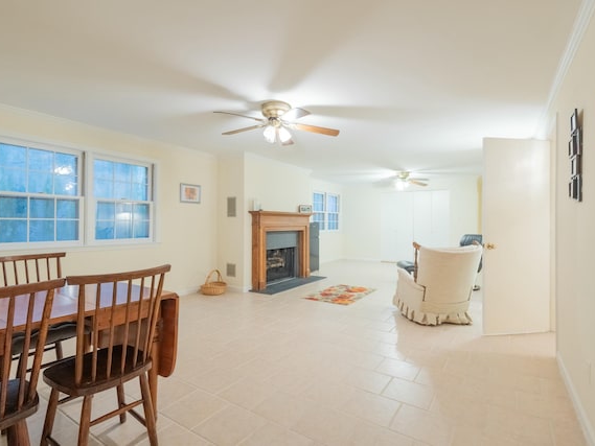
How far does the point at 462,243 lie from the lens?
6110 millimetres

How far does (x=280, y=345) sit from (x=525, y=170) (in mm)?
3036

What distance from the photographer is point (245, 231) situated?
18.3ft

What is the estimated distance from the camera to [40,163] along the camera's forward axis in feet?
12.4

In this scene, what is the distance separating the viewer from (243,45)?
2.22 metres

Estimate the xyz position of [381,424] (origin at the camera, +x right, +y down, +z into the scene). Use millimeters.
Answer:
(493, 1185, 1947)

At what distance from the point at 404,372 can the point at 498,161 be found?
2.32 meters

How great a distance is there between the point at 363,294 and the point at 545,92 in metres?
3.59

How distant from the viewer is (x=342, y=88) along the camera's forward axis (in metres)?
2.87

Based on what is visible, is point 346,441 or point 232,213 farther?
point 232,213

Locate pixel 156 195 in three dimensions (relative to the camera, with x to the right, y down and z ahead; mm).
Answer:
(-2042, -394, 4892)

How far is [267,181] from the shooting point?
19.7 feet

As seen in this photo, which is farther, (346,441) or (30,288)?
(346,441)

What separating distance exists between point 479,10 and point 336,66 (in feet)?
3.20

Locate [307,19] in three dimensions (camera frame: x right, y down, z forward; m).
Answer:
(0.06, -1.19, 1.95)

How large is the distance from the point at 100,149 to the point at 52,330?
114 inches

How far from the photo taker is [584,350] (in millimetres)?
1952

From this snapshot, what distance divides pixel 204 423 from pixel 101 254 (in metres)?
3.08

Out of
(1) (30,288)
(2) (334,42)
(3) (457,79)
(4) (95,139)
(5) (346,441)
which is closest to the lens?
(1) (30,288)

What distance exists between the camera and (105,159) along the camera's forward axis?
4315 mm

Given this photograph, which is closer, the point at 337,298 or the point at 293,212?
the point at 337,298

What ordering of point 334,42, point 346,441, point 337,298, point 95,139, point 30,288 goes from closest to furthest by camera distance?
point 30,288 < point 346,441 < point 334,42 < point 95,139 < point 337,298

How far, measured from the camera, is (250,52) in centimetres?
231
